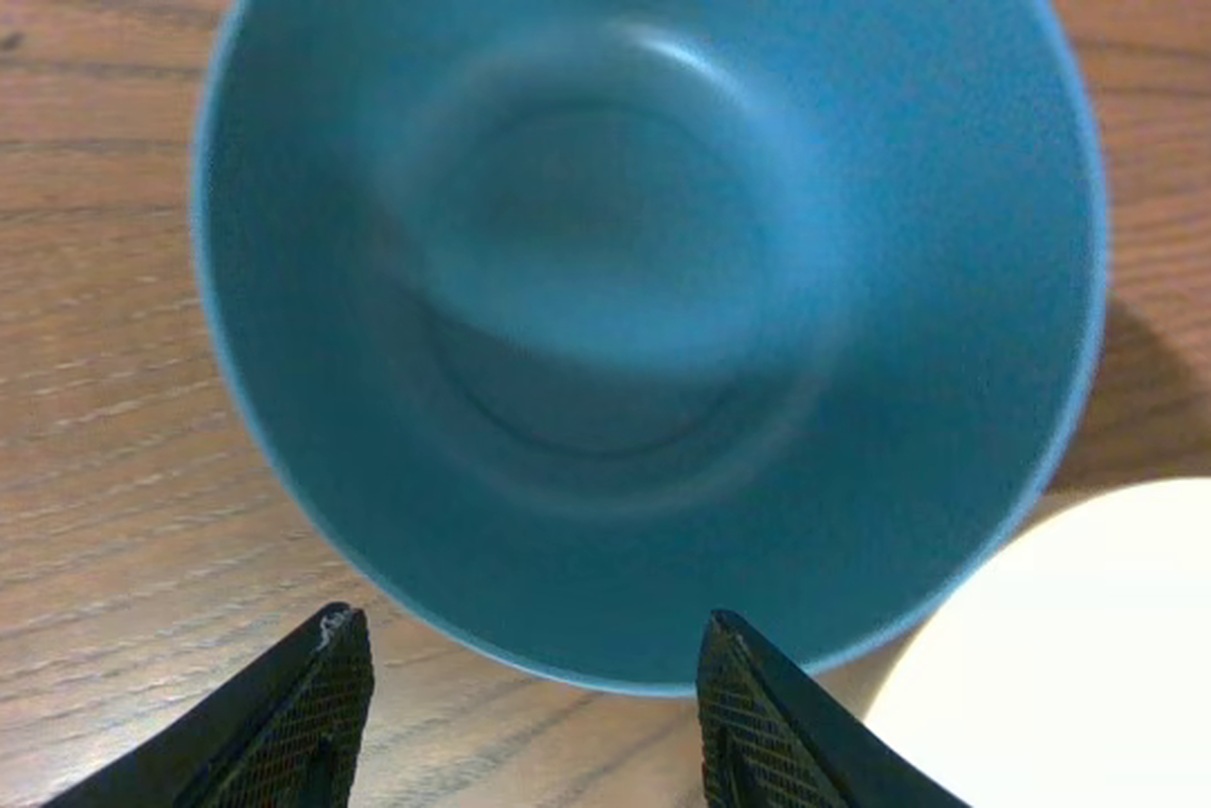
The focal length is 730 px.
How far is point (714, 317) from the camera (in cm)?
19.5
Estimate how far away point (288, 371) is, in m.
0.14
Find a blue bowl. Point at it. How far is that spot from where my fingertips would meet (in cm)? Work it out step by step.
Where the fingertips would meet: at (523, 668), depth ≈ 9.5 cm
Blue bowl: at (653, 254), depth ≈ 19.2 cm
Ahead = object depth − fingertip depth = 19.2 − 9.5 = 9.7 cm
Right of the fingertips ≈ 3.4 cm
Down from the fingertips ≈ -7.3 cm
Distance = √(ahead² + right² + down²) = √(9.7² + 3.4² + (-7.3)²) = 12.6 cm
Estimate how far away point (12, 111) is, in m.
0.17
